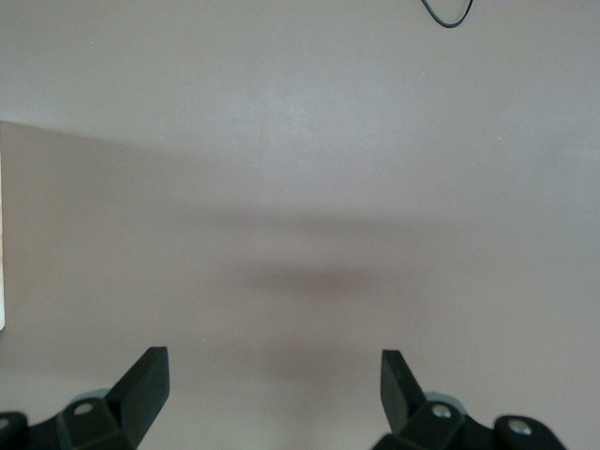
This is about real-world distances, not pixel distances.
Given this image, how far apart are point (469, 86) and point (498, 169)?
129 millimetres

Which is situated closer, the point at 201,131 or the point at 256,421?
the point at 201,131

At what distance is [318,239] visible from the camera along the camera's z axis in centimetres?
58.0

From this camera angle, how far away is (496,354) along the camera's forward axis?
614 mm

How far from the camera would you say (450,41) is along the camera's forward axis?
0.529 m

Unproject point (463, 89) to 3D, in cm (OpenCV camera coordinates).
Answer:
(22.7, -19.2, 53.9)

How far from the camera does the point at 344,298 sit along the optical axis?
597 mm

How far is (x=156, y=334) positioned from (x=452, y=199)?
528 mm

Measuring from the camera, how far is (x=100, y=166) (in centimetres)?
55.7

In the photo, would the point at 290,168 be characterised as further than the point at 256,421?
No

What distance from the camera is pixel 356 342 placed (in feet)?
2.004

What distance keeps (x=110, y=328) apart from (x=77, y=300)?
0.067 meters

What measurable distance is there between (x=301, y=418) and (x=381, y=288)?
260 mm

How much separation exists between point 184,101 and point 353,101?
0.806 ft

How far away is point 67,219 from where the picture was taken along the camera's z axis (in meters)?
0.570

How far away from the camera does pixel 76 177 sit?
1.834 ft

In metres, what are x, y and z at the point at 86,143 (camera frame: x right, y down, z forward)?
(-0.322, -0.115, 0.551)

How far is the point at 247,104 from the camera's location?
540 mm

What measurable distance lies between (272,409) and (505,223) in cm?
48.0

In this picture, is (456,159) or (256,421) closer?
(456,159)

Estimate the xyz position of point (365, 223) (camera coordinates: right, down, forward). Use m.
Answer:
(0.091, 0.002, 0.575)
